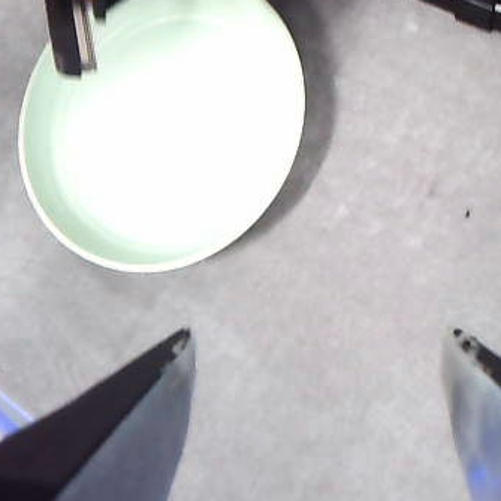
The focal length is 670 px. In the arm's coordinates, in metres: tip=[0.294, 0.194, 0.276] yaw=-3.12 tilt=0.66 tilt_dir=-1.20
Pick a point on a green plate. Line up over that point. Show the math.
Green plate: pixel (154, 157)
Where the gripper would land: (444, 369)
Offset right in the picture ≈ -0.187 m
Offset up in the picture ≈ 0.137 m
Picture right, in the arm's axes = (cos(yaw), sin(yaw)) = (cos(-3.12), sin(-3.12)) = (-1.000, -0.022)
Picture up, in the arm's axes = (-sin(yaw), cos(yaw)) = (0.022, -1.000)
Move = offset right × picture right + offset up × picture up = -0.187 × (-1.000, -0.022) + 0.137 × (0.022, -1.000) = (0.190, -0.133) m
Target = tip + move = (0.294, 0.194) + (0.190, -0.133) = (0.484, 0.061) m
Distance to move = √(0.190² + (-0.133)²) = 0.232 m
Lined up to begin with (within 0.02 m)? 0.232 ≥ 0.02, so no
